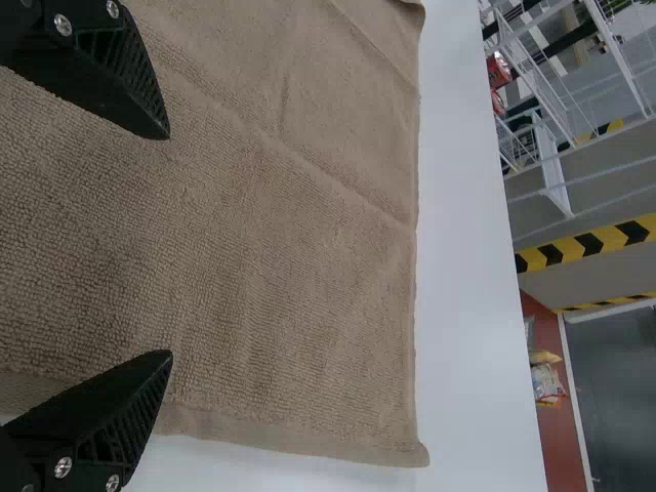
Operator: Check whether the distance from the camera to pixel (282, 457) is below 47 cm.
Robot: yes
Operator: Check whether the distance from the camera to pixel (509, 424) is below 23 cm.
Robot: no
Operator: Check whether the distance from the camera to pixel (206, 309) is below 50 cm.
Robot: yes
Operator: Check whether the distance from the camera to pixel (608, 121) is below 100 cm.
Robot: no
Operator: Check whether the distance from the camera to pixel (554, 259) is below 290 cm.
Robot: yes
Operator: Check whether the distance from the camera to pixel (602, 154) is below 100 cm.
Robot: no
